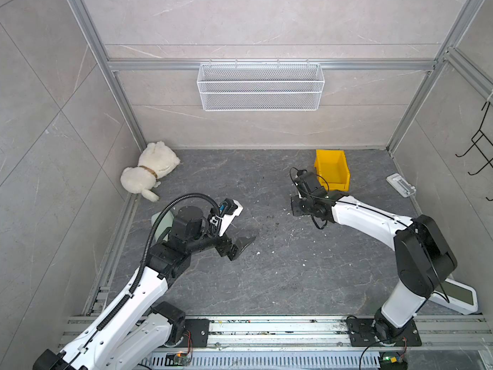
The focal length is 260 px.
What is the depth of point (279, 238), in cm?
94.7
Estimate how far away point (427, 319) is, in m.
0.784
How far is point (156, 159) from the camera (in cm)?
107.3
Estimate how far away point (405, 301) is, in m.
0.567
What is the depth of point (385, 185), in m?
1.109
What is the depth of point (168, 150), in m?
1.089
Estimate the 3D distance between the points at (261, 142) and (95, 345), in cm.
97.9
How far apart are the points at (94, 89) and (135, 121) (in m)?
0.240
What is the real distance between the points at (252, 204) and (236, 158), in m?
0.268
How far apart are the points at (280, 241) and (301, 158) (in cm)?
42.6
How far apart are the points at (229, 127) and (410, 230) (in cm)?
86.3
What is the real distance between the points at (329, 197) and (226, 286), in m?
0.449
